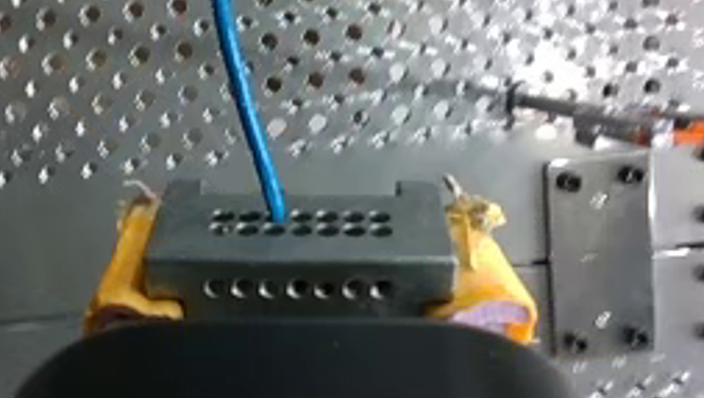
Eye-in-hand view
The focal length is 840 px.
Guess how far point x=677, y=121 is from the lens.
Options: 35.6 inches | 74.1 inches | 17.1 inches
17.1 inches
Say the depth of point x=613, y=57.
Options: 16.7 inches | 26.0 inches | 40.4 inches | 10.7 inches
16.7 inches
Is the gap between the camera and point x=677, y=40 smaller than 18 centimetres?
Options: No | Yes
No
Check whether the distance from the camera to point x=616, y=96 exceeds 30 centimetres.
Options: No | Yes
Yes
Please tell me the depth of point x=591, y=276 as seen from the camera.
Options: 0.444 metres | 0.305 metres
0.444 metres
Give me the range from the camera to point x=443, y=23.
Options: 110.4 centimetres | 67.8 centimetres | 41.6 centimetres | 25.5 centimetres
41.6 centimetres
